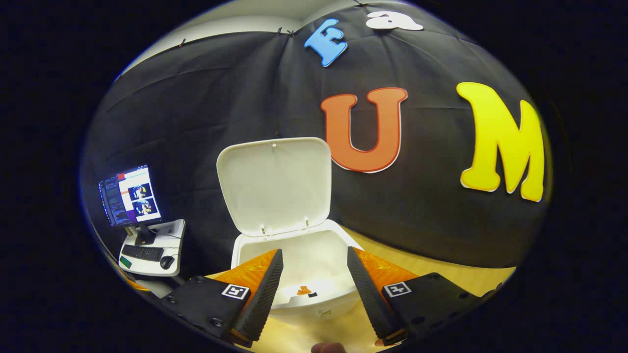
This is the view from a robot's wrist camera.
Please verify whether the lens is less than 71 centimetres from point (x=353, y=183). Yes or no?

yes

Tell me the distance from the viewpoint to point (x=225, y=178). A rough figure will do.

about 23 centimetres

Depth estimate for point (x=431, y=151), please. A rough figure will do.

about 30 centimetres

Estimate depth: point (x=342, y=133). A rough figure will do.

about 50 centimetres

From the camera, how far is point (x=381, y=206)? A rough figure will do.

about 45 centimetres

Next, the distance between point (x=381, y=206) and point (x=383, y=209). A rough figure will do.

about 1 centimetre

